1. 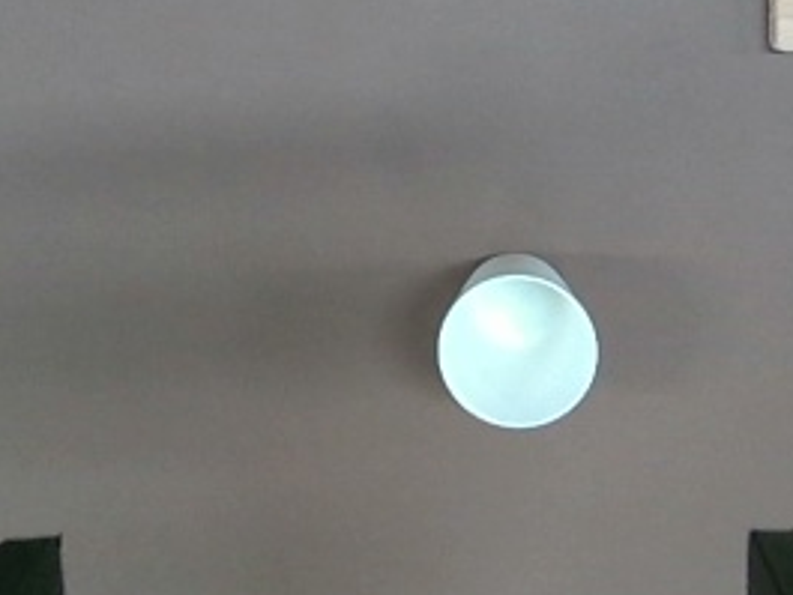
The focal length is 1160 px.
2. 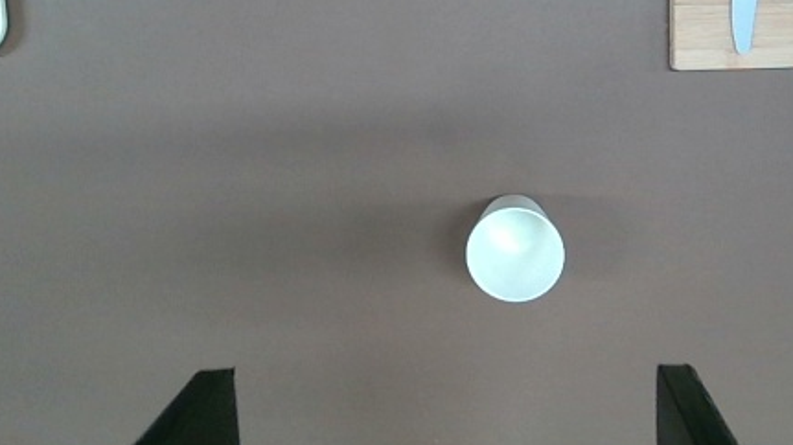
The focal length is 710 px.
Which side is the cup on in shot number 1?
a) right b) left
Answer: a
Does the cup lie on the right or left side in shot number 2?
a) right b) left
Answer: a
